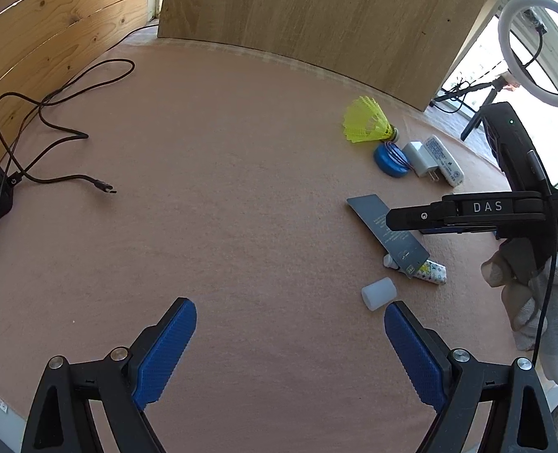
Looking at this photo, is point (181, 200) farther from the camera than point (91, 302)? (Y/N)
Y
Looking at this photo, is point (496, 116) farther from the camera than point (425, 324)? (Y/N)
N
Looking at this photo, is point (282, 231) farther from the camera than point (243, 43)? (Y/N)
N
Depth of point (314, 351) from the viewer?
17.7 centimeters
